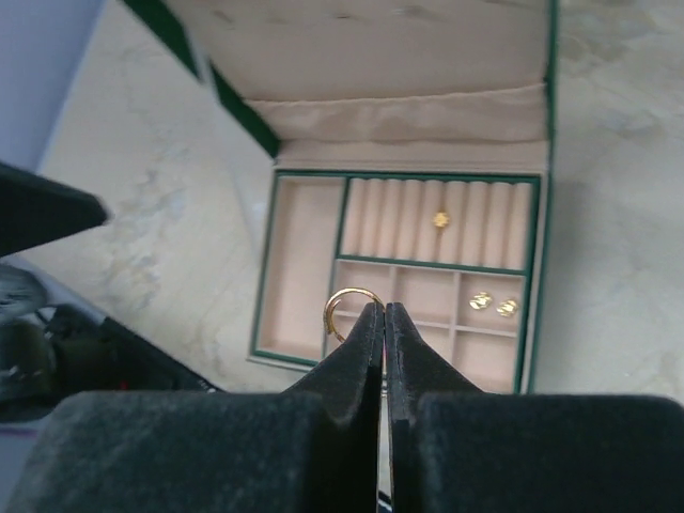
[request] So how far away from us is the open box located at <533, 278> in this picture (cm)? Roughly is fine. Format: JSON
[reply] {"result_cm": 30}
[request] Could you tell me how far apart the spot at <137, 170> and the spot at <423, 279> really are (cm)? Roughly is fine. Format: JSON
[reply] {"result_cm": 38}
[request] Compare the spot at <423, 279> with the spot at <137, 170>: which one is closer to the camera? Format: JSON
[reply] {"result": "spot at <423, 279>"}
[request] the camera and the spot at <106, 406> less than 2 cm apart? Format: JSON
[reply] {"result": false}
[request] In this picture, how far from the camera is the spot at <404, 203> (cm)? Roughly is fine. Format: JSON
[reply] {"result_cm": 35}
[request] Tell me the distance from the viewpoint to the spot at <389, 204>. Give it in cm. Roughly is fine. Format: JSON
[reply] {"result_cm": 36}
